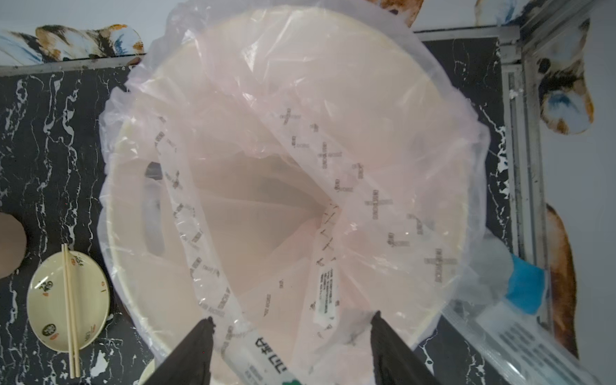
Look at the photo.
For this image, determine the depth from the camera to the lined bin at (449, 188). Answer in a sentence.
It's roughly 12cm from the lens.
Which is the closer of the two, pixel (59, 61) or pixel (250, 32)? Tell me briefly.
Pixel (250, 32), by the look of it.
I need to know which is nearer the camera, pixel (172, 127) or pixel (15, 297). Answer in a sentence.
Pixel (172, 127) is the nearer one.
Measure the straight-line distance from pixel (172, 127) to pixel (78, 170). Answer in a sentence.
The distance is about 41cm.
